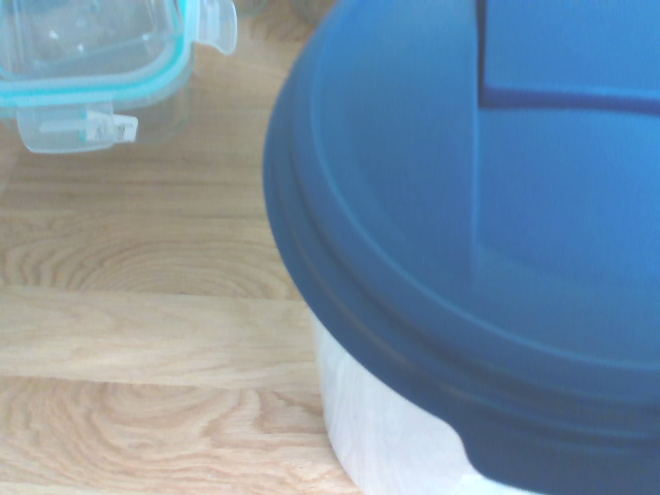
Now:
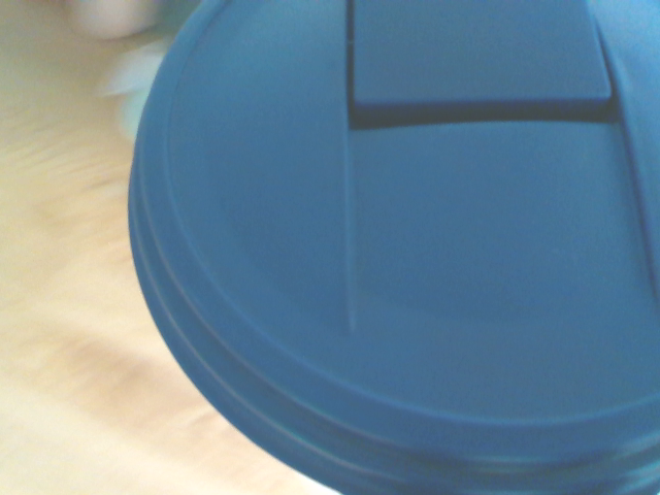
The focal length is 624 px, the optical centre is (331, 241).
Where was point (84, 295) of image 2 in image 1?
out of view
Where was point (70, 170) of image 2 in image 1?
out of view
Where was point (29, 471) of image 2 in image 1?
out of view
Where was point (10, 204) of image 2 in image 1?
out of view
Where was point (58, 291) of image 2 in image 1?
out of view
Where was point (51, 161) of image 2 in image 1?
out of view
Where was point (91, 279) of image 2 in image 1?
out of view
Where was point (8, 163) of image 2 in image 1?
out of view
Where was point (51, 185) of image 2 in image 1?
out of view
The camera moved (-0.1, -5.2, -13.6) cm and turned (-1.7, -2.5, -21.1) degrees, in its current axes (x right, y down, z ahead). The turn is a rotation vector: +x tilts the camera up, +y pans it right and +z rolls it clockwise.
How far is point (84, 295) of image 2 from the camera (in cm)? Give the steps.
Match in image 1: out of view, so can't triangulate
Depth by eye ≈ 46.2 cm
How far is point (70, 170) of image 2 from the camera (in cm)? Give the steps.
Match in image 1: out of view, so can't triangulate
Depth by eye ≈ 50.2 cm
